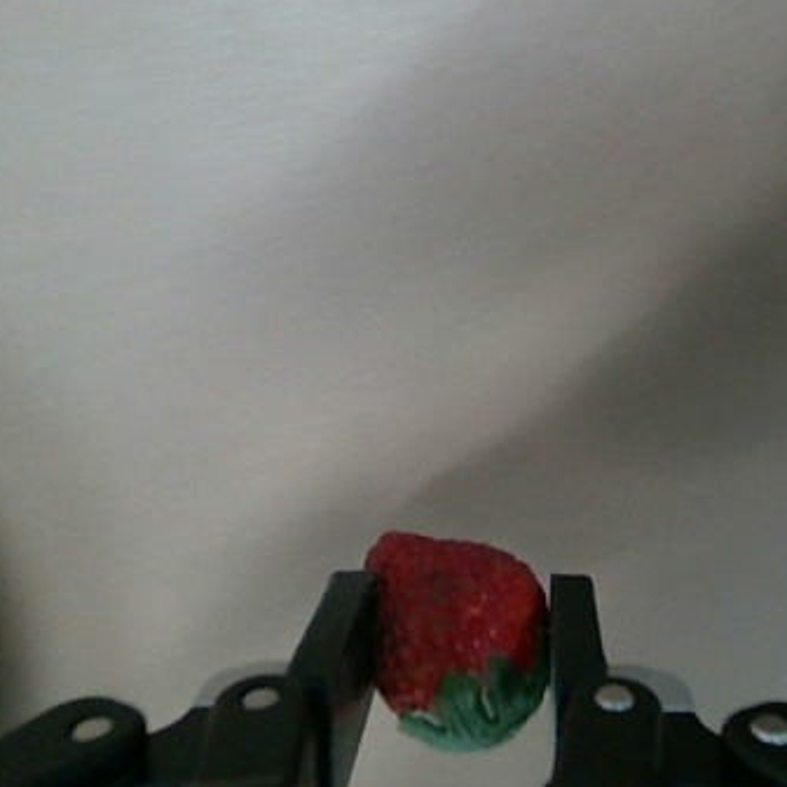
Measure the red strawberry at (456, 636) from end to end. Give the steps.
Physical span ~ 3.1 cm
Edges: (456, 542), (456, 750)
Apparent span = 750 - 542 = 208 px
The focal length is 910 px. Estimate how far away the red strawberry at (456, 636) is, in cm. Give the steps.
Depth = focal length * physical span / apparent span = 910 * 3.1 / 208 = 13.6 cm
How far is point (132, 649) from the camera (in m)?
0.20
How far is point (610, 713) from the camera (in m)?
0.11
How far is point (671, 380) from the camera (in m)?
0.19
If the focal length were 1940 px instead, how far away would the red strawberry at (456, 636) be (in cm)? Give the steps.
Depth = focal length * physical span / apparent span = 1940 * 3.1 / 208 = 28.9 cm
